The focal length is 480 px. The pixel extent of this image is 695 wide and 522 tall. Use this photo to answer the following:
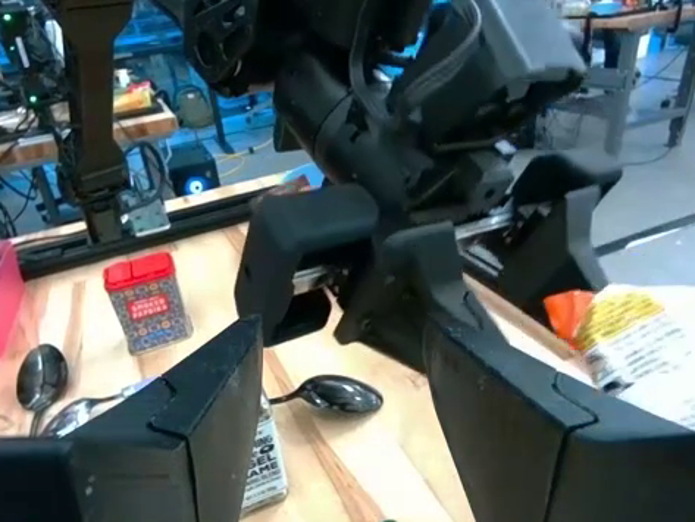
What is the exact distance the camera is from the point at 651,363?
0.172 meters

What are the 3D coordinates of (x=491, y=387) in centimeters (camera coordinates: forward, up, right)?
(8.2, -2.1, 2.4)

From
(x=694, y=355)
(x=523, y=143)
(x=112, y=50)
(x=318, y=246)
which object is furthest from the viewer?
(x=523, y=143)

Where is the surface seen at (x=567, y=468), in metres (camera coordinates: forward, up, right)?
(0.065, -0.027, 0.029)

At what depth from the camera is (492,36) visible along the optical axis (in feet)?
0.529

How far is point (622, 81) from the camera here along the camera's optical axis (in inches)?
110.27

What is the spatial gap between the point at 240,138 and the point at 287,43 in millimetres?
4242

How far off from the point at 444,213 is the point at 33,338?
1.621 ft

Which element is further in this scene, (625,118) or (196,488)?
(625,118)

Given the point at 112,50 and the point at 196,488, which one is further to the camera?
the point at 112,50

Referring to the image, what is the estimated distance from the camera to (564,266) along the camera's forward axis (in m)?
0.206

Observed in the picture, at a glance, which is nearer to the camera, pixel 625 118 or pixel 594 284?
pixel 594 284

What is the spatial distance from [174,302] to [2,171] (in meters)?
1.387

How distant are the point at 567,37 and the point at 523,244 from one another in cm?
8.6

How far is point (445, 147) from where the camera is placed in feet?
0.616

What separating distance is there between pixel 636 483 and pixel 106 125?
0.603 m

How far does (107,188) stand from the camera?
618mm

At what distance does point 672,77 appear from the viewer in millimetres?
3747

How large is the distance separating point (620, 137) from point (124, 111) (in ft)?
9.389

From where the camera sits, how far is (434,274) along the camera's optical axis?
160 millimetres

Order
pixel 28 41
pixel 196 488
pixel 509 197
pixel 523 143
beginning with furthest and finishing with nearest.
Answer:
pixel 523 143
pixel 28 41
pixel 509 197
pixel 196 488

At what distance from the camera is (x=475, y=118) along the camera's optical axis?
177mm

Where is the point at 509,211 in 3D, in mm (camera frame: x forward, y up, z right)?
(225, 23, 73)
